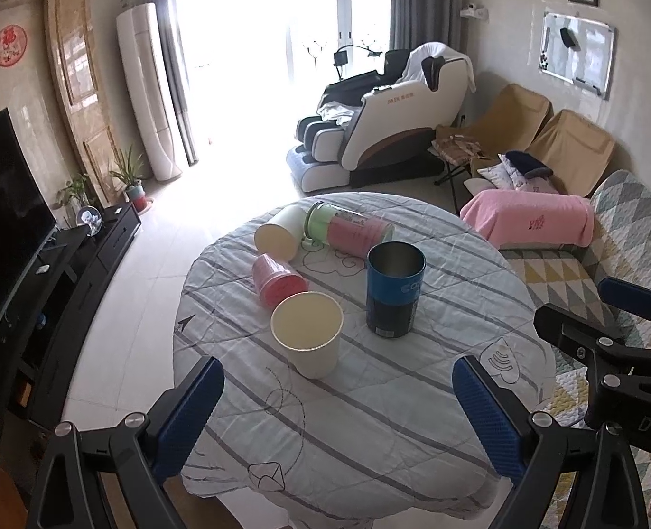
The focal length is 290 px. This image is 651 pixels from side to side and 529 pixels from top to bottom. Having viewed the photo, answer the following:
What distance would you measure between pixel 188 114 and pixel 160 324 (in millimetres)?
2003

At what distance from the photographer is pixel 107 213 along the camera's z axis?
158.4 cm

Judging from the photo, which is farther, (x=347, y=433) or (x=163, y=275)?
(x=163, y=275)

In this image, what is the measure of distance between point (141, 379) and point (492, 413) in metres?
1.369

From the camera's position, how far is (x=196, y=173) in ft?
7.837

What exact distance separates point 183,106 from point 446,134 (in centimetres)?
222.8

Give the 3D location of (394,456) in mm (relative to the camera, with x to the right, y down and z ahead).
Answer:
(70, 199, 250)

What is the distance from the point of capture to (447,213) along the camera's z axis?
545 mm

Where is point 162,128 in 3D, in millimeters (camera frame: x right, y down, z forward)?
(-1404, -1181, 2042)

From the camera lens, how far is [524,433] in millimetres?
57

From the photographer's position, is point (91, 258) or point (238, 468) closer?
point (238, 468)

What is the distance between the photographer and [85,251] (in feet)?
4.260

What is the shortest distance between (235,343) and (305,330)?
0.361 ft

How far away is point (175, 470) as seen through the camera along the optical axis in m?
0.064

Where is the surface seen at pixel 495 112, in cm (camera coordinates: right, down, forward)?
(118.2, -109.2, 161.1)

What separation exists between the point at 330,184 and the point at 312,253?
1.558 metres

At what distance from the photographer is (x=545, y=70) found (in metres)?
1.077

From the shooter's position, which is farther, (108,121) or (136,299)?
(108,121)

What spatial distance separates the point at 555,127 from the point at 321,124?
1.477 metres

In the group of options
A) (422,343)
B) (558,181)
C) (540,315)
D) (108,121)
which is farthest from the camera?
(108,121)

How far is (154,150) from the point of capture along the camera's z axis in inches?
83.91

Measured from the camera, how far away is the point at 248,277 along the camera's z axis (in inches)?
17.63

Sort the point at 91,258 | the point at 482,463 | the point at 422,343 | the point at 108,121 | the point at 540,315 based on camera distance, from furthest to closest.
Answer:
the point at 108,121 > the point at 91,258 > the point at 422,343 > the point at 482,463 > the point at 540,315
